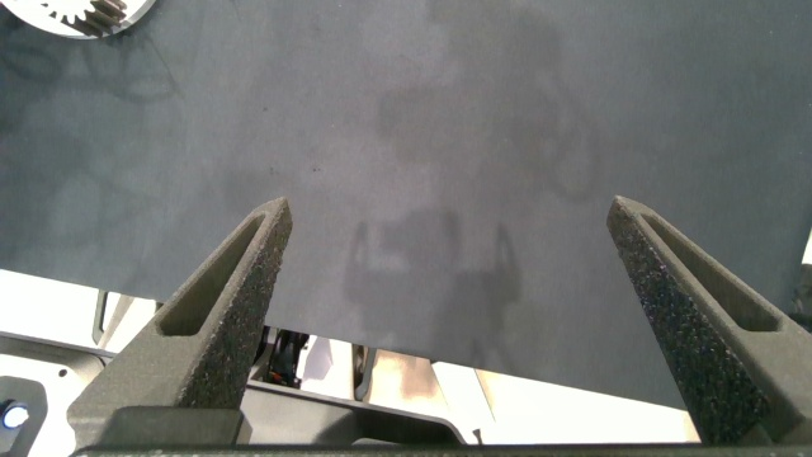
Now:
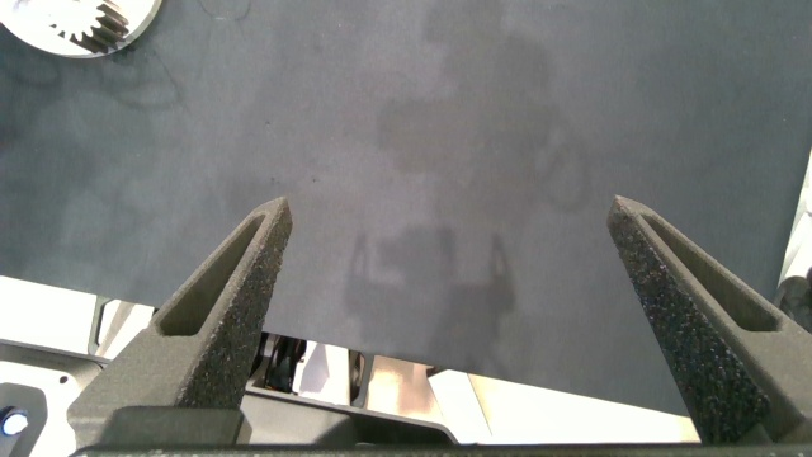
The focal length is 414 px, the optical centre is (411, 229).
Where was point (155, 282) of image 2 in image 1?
[152, 275]
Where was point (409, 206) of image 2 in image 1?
[412, 196]
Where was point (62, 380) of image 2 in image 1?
[62, 373]
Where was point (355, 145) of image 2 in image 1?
[357, 133]
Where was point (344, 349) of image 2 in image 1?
[346, 341]
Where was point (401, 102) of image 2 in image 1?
[404, 87]
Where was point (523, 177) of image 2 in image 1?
[532, 166]
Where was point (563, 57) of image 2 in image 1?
[576, 39]
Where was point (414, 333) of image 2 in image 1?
[417, 327]
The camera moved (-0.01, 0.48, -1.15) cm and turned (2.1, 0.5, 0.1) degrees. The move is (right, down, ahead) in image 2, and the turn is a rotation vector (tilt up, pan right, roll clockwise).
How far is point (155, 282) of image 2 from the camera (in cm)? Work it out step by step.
In image 1: (152, 275)
Lens distortion: small
With the camera's turn undone = (152, 275) rotated by (-2.1, -0.5, -0.1) degrees = (146, 291)
Shift in x = 146 - 155 = -9 px, too small to triangulate
Estimated depth ≈ 32.6 cm
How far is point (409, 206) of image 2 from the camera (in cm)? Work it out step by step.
In image 1: (412, 196)
Lens distortion: small
With the camera's turn undone = (412, 196) rotated by (-2.1, -0.5, -0.1) degrees = (408, 211)
Shift in y = 211 - 206 = 5 px, too small to triangulate
Estimated depth ≈ 32.5 cm
